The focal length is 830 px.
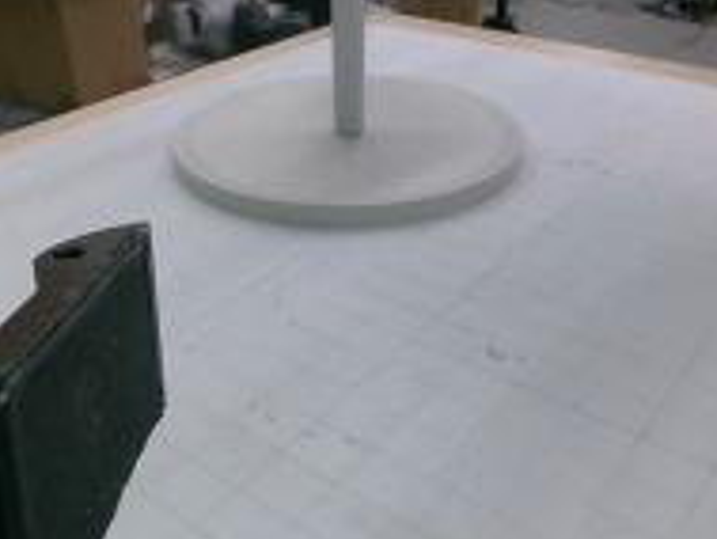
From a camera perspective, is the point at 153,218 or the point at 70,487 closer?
the point at 70,487

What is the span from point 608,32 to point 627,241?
9.517 ft

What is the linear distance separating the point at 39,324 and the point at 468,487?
0.691 ft

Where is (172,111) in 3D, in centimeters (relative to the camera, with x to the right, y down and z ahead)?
(-12.6, -10.8, 56.0)

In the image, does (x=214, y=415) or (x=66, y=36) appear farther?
(x=66, y=36)

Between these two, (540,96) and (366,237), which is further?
(540,96)

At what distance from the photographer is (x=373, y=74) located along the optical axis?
2.050 feet

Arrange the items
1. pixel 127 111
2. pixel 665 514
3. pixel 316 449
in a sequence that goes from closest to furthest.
pixel 665 514, pixel 316 449, pixel 127 111

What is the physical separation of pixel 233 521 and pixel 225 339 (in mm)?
95

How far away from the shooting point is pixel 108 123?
54.4 cm

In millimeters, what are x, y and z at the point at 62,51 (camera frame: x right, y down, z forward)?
(-807, -597, 2237)

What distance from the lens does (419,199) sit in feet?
1.361

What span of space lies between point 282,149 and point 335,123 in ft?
0.137

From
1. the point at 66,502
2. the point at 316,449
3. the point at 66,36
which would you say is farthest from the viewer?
the point at 66,36

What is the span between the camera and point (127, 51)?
2.389m

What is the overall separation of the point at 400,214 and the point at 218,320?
4.53 inches

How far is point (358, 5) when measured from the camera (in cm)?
45.1

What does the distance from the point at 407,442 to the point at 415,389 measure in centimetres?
2.8

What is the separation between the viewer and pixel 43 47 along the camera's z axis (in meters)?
2.264

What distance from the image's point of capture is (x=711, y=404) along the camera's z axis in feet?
0.974

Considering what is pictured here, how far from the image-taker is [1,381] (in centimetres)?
6.7

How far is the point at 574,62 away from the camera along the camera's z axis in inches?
25.42

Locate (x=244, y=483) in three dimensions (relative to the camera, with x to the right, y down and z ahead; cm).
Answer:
(-3.6, 6.9, 26.9)
